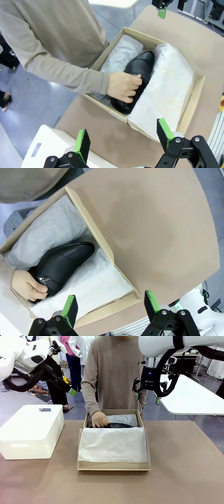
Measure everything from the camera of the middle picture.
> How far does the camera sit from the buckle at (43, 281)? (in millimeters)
That's 319 millimeters.
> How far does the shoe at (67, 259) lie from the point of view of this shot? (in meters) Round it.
Around 0.32 meters.
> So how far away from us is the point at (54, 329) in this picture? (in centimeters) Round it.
Somewhere near 8 centimeters.
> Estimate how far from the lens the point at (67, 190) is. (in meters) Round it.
The depth is 0.24 meters.
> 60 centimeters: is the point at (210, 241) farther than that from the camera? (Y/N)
N
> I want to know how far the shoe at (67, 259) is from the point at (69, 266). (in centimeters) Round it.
Roughly 2 centimeters.
